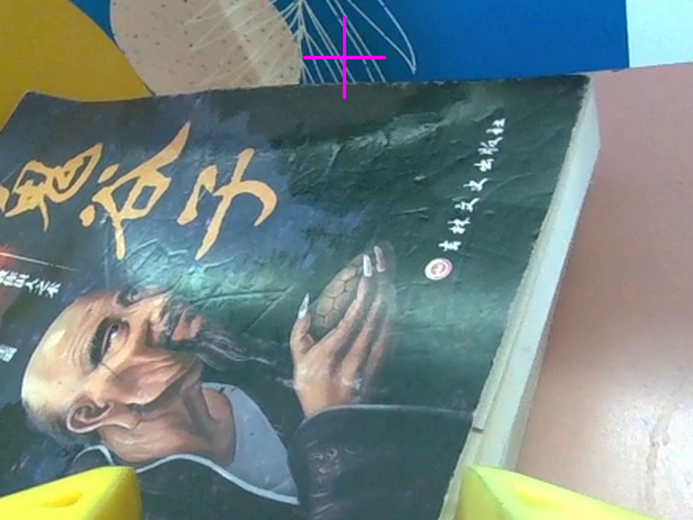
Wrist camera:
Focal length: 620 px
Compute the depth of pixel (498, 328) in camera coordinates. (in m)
0.106
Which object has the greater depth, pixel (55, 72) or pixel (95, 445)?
pixel (55, 72)
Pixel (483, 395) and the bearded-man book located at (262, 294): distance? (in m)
0.059
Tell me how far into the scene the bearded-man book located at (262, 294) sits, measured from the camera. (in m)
0.141
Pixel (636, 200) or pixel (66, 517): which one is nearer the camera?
pixel (66, 517)
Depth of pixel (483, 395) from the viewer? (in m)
0.101
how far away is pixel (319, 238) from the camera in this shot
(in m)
0.144
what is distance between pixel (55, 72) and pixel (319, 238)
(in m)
0.182
